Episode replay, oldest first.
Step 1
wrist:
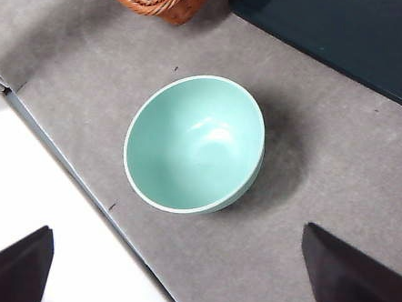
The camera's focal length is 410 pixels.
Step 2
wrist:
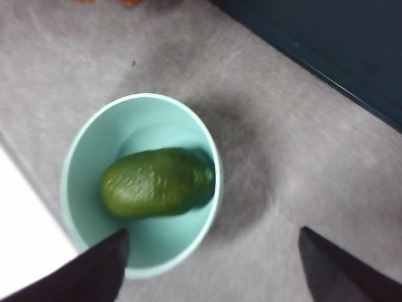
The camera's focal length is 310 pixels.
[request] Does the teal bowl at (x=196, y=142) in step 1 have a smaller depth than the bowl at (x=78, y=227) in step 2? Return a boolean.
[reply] False
